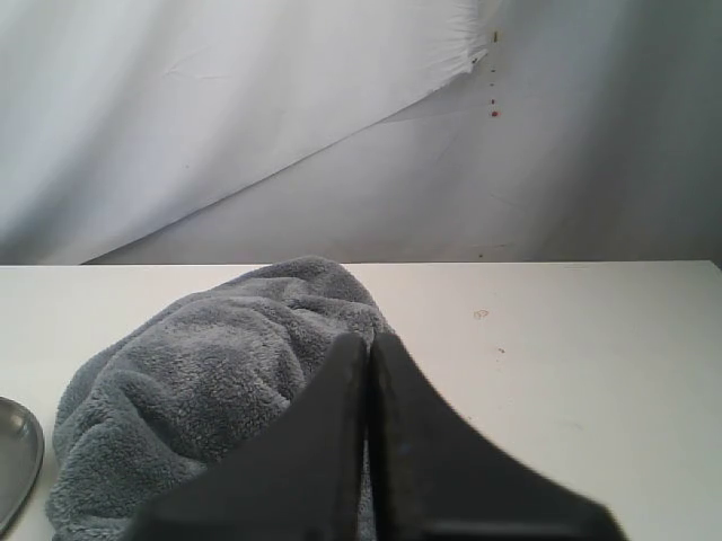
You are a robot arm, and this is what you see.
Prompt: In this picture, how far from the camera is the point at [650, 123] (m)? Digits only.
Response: 0.916

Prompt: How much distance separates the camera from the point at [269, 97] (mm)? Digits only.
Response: 966

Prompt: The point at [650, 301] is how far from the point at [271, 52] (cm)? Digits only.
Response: 68.8

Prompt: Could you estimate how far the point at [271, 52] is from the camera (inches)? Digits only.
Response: 36.9

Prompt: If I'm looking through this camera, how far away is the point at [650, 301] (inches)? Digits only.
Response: 23.7

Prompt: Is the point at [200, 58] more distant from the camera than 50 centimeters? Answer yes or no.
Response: Yes.

